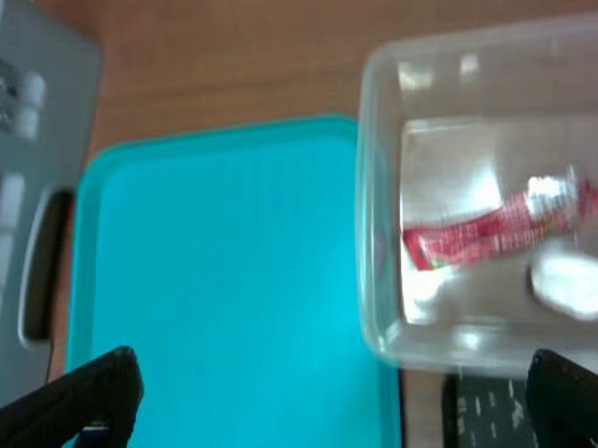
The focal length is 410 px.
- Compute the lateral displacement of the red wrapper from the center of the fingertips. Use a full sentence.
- I need to move sideways to line up with the red wrapper, and the move is 11.8 centimeters right.
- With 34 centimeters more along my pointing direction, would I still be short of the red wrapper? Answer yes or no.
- no
